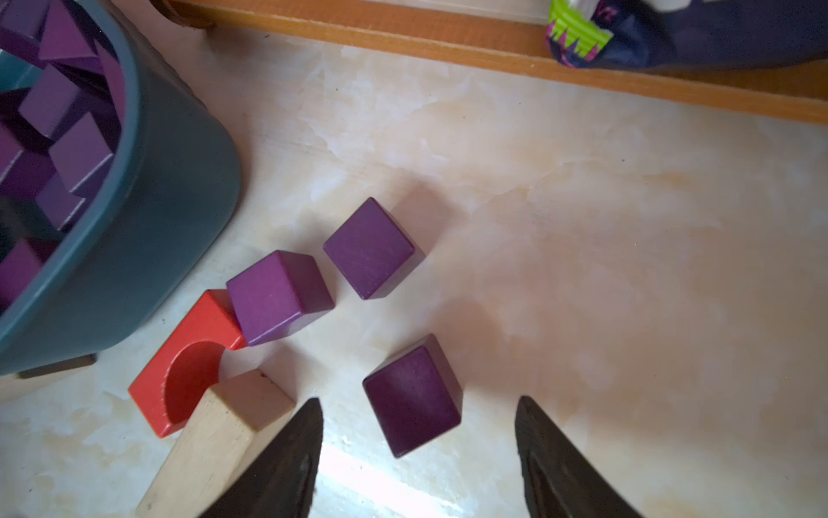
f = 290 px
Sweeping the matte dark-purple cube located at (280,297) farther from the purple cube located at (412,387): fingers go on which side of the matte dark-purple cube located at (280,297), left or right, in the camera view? right
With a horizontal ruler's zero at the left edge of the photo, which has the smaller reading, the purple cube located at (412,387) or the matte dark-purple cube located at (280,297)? the matte dark-purple cube
